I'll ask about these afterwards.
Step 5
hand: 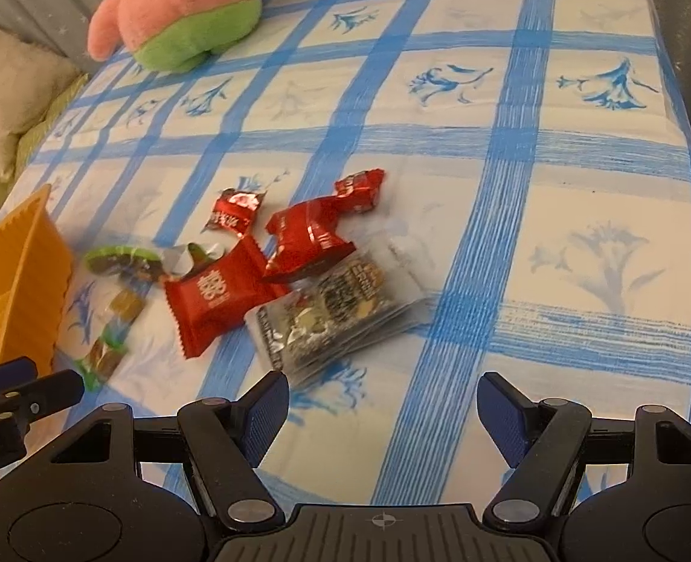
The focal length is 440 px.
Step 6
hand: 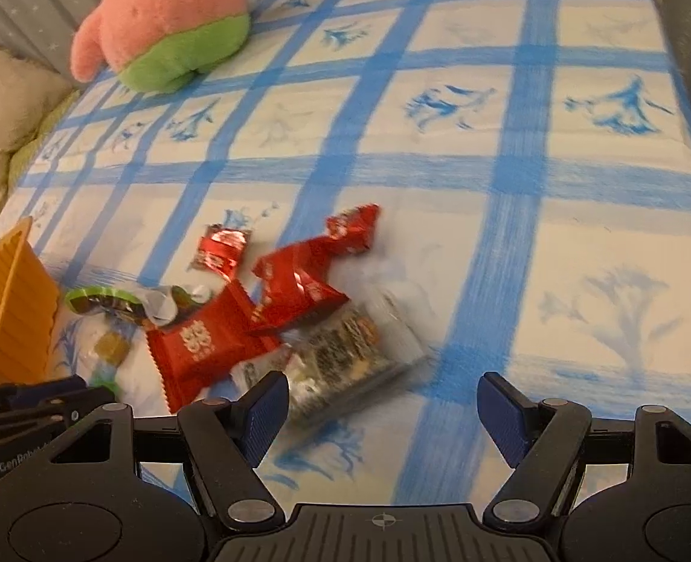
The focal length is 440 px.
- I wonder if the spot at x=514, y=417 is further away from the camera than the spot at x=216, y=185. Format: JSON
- {"value": false}
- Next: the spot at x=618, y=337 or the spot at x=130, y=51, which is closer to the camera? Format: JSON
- {"value": "spot at x=618, y=337"}
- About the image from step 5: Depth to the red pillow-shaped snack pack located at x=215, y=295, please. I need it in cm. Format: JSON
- {"value_cm": 23.9}
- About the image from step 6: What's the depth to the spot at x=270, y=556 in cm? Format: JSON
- {"value_cm": 5.0}
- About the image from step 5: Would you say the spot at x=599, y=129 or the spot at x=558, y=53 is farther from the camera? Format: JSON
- {"value": "spot at x=558, y=53"}
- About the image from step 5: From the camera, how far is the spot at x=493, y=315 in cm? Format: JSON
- {"value_cm": 19.9}
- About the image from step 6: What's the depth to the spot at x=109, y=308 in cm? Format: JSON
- {"value_cm": 27.6}
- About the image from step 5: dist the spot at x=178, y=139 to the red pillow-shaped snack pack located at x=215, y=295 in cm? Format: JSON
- {"value_cm": 22.6}
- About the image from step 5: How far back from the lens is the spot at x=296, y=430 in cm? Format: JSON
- {"value_cm": 21.0}
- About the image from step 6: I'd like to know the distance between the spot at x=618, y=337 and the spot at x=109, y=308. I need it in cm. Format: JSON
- {"value_cm": 29.6}
